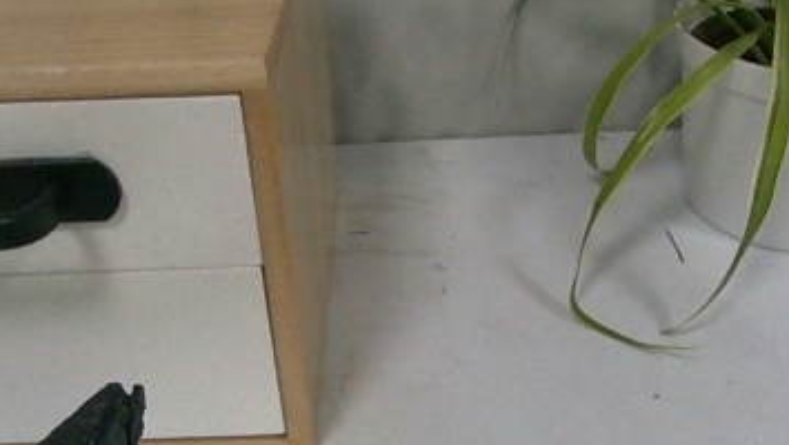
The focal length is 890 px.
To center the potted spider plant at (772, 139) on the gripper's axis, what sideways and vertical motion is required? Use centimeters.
right by 19.6 centimeters, then down by 14.5 centimeters

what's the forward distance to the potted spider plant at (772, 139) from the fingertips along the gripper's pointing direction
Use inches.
13.7 inches

